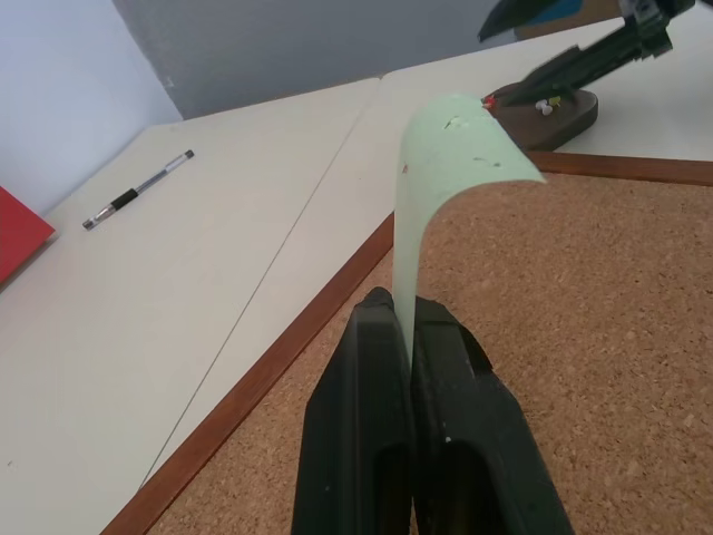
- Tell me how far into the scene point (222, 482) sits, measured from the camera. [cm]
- Point (222, 482) sits about 17.8 centimeters away.
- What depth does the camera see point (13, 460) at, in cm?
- About 23.9 centimeters.
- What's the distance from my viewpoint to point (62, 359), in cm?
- About 29.5 centimeters from the camera.
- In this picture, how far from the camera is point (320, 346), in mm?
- About 215 millimeters.
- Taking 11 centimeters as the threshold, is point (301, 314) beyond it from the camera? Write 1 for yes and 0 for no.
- 1
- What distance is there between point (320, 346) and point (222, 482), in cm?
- Just about 7.2 centimeters.
